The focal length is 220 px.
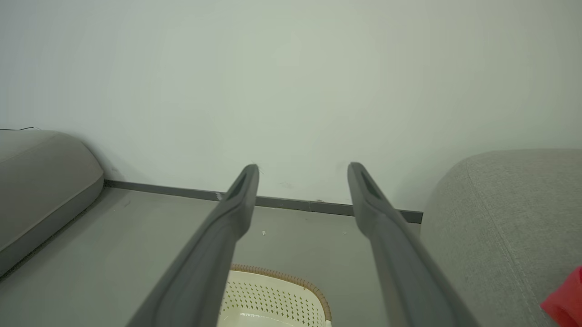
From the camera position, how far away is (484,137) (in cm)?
45.0

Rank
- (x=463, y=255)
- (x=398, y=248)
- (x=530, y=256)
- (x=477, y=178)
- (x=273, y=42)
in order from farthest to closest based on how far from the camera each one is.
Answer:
(x=273, y=42) > (x=477, y=178) > (x=463, y=255) > (x=530, y=256) > (x=398, y=248)

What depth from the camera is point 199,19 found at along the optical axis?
0.49 meters

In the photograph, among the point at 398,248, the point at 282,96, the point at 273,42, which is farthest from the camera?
the point at 282,96

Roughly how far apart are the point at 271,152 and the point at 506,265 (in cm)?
52.8

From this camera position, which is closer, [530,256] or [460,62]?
[530,256]

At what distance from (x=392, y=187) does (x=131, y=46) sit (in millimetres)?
783

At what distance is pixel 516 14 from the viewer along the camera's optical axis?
327 millimetres

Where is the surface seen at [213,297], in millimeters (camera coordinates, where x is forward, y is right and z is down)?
(63, -22, 38)

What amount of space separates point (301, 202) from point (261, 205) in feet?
0.50

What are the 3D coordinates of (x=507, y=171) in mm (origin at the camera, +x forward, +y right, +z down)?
(291, 287, 12)

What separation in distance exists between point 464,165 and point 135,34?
30.42 inches

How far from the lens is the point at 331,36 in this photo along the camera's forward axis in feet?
1.41

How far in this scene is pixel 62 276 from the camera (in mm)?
659

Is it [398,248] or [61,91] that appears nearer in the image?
[398,248]

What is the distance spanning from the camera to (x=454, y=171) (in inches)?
14.34

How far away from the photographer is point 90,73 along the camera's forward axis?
0.68 metres

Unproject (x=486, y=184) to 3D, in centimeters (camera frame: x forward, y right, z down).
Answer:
(29.4, 26.0, 2.8)

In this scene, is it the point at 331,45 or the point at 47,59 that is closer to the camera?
the point at 331,45

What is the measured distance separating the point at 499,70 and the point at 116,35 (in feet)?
2.84

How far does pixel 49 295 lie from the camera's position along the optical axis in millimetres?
606

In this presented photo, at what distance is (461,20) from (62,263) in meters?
1.23

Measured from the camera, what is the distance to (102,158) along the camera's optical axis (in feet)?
3.14
